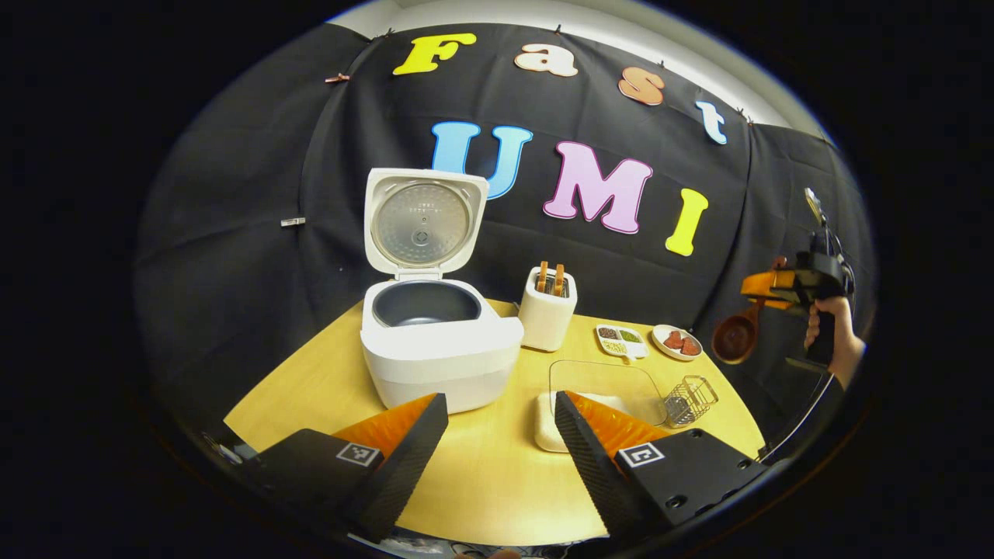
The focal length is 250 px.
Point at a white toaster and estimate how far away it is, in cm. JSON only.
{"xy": [547, 314], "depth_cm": 54.8}
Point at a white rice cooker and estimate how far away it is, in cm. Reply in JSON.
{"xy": [435, 345], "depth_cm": 28.3}
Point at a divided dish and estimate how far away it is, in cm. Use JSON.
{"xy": [620, 340], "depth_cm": 66.0}
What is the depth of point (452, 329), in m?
0.312
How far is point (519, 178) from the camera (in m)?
0.727
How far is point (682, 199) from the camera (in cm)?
68.8
